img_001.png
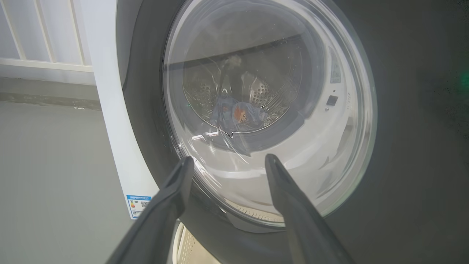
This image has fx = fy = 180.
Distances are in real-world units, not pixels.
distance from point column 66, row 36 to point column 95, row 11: 926mm
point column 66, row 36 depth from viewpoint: 885mm
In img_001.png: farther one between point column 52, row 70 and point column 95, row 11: Point column 52, row 70
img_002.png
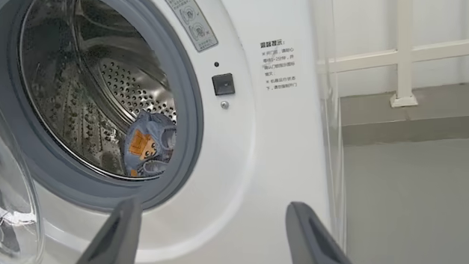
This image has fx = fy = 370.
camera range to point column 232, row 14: 343mm
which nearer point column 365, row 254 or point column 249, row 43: Point column 249, row 43
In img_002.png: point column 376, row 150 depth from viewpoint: 1129mm
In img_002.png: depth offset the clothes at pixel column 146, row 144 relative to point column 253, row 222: 128mm
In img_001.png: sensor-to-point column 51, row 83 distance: 1047mm
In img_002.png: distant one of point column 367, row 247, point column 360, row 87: Point column 360, row 87
